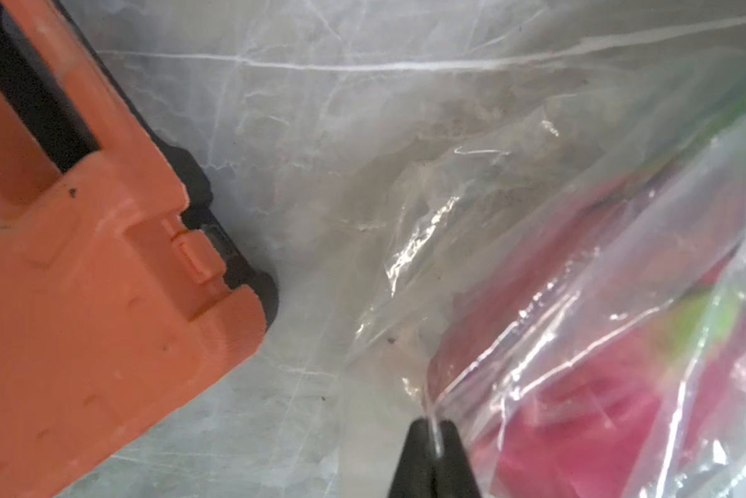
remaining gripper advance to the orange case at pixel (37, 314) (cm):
5.9
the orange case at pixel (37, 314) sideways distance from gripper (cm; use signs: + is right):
-14.3
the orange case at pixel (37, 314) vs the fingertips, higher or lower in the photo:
higher
